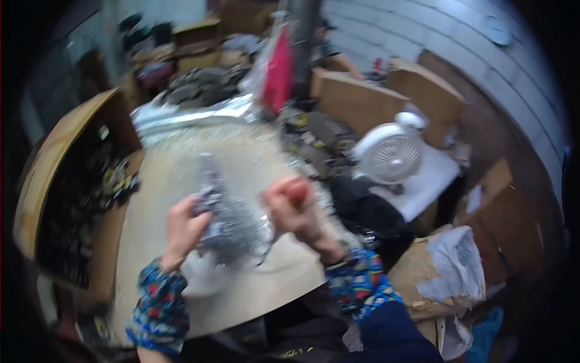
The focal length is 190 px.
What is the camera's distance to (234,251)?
1.391 feet

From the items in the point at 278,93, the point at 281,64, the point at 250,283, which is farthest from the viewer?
the point at 278,93

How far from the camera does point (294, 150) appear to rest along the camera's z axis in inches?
25.66

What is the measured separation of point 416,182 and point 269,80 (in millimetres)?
706

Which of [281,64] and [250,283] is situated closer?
[250,283]

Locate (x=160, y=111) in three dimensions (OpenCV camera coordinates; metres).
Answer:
(-0.673, -0.384, 0.719)

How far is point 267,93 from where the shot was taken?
62.8cm

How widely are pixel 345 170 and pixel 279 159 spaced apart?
0.224m

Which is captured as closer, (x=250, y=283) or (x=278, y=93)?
(x=250, y=283)

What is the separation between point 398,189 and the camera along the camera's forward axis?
601 millimetres

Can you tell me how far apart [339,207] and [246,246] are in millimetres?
268

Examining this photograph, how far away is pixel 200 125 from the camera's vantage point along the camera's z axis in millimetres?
674

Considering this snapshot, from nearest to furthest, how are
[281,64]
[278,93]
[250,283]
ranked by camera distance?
[250,283] → [281,64] → [278,93]

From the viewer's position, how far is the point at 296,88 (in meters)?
0.590

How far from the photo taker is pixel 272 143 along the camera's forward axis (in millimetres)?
688

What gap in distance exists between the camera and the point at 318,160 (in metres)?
0.569

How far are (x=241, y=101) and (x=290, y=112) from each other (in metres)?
0.295

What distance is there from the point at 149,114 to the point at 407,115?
3.735 feet

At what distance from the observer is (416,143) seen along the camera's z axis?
0.474 m

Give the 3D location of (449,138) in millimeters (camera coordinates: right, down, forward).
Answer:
(998, -306, 831)

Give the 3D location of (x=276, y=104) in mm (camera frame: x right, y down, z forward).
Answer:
(-62, -310, 657)

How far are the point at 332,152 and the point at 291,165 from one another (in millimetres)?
145
